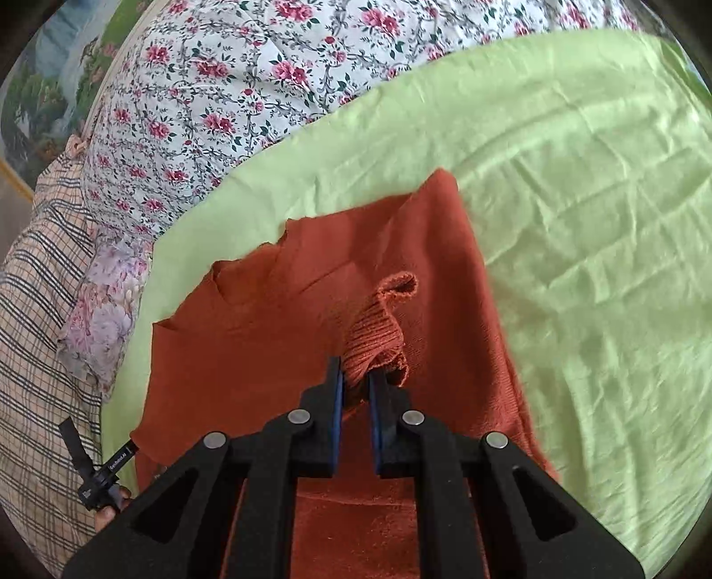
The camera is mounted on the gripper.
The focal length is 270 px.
Given the spot at pixel column 295, row 462 and the spot at pixel column 212, row 423, return the one farther from the camera. Reply in plain English. Answer: The spot at pixel column 212, row 423 is further.
what is distance of the spot at pixel column 445, row 156 to the camera
Reply in plain English. Answer: Approximately 207 millimetres.
Determine the distance from the spot at pixel column 445, row 156 to the spot at pixel column 184, row 356. Reply in plain English. Answer: ~361 millimetres
